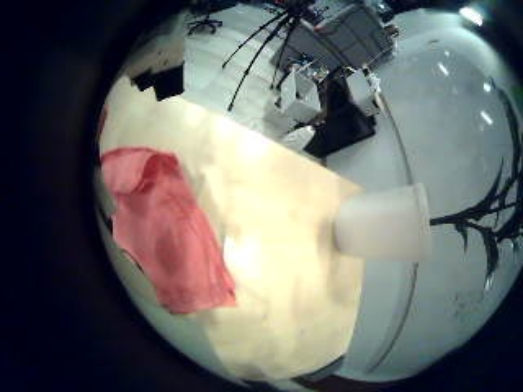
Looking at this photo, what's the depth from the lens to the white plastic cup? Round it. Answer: 19 centimetres
